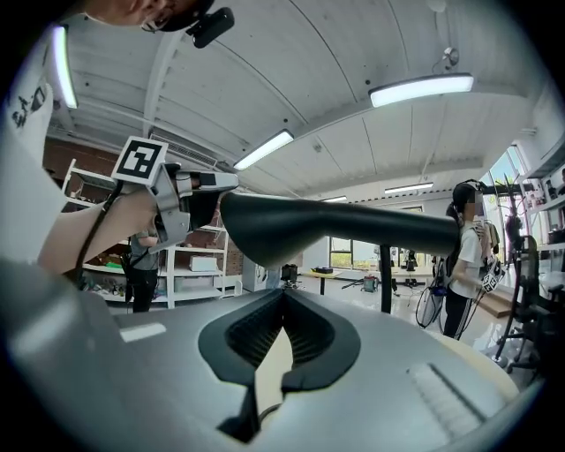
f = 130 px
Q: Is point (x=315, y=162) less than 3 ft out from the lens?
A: No
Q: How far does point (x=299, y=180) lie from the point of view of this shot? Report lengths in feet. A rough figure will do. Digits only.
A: 10
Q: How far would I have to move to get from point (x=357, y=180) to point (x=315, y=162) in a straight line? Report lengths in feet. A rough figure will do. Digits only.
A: 4
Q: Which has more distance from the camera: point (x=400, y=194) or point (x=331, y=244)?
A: point (x=331, y=244)
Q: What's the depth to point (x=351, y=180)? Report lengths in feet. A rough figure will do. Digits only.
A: 9
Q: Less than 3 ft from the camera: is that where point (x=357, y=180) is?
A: No
